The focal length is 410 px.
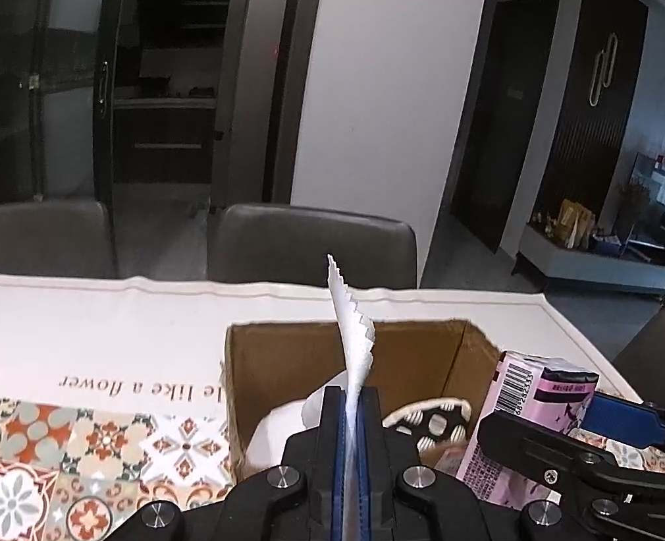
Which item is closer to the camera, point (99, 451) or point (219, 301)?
point (99, 451)

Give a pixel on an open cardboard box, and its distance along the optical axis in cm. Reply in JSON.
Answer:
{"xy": [249, 375], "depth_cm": 34.1}

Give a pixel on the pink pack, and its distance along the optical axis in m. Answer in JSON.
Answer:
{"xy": [535, 397], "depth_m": 0.123}

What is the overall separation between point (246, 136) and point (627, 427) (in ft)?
5.085

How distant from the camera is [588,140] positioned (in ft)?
7.330

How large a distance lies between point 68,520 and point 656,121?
3.634m

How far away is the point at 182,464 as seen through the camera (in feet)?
1.133

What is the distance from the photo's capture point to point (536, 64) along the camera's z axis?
2386 mm

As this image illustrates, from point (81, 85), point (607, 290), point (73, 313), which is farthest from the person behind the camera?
point (607, 290)

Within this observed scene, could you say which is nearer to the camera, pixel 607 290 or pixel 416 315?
pixel 416 315

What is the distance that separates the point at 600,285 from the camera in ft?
7.709

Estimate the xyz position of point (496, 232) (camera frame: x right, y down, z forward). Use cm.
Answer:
(126.3, -30.8, 295.4)

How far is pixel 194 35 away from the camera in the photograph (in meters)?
2.799

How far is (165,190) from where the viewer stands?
307.8cm

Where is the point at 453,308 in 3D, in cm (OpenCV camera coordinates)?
(21.3, 6.6, 68.9)

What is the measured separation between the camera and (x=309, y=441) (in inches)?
3.63

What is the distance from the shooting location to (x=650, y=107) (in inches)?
85.00

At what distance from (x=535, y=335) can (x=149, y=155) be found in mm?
3178

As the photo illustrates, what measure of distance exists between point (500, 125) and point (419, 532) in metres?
3.401

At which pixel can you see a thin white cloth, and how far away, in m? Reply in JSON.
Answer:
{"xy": [353, 334], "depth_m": 0.135}
